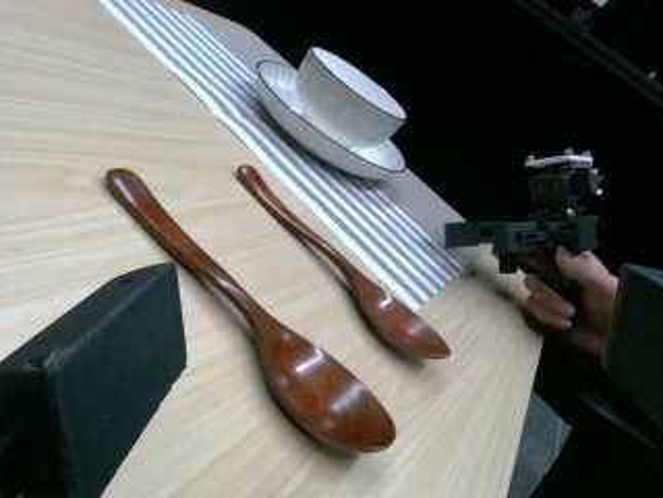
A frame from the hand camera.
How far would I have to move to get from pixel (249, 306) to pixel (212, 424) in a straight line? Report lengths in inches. Around 2.2 in.
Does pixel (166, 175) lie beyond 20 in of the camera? No
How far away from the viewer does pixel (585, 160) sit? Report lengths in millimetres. Roughly 394 mm.
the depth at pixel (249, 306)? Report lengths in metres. It's about 0.205 m away.
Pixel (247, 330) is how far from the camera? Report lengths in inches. Approximately 8.3 in.
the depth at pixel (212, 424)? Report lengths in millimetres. Pixel (212, 424) sits about 165 mm away.
